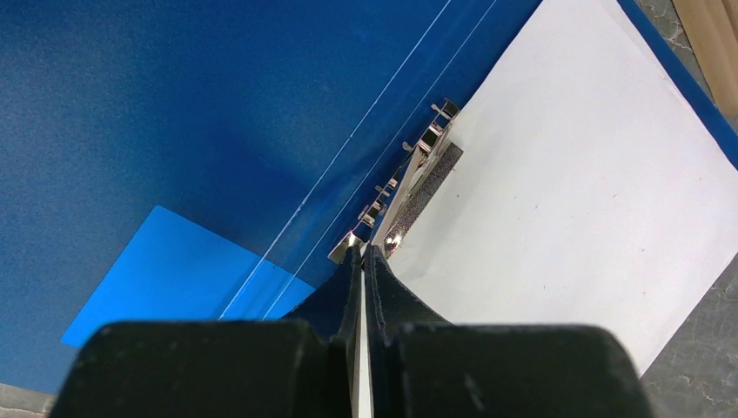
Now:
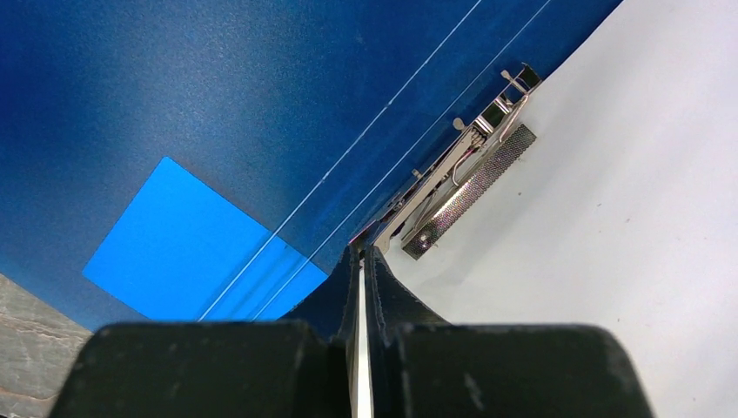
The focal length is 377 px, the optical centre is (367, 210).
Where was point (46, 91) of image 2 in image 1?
[226, 148]
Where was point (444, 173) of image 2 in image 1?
moved
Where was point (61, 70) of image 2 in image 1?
[244, 134]
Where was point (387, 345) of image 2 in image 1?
on the gripper
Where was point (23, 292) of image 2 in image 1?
hidden
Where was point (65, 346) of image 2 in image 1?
hidden
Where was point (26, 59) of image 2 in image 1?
[218, 122]
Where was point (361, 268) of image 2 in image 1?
on the gripper
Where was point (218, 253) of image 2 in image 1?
hidden
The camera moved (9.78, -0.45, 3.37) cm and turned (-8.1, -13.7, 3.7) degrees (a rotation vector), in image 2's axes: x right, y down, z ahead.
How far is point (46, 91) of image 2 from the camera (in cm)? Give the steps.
Same point in image 1: (226, 148)
Lens distortion: small
Corrected for the turn = (226, 148) rotated by (8.1, 13.7, -3.7) degrees = (314, 103)
Parallax in x = 314 - 46 = 268 px
Pixels from centre = 314 - 367 = -53 px
Depth = (focal length × move right - pixels from centre × move ahead) / parallax = (377 × 9.78 - (-53) × 3.37) / 268 = (3687.06 - (-178.61)) / 268 = 3865.67 / 268 = 14.4 cm
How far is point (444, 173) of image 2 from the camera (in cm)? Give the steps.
Same point in image 1: it moved, so can't triangulate
Depth by eye ≈ 15.4 cm
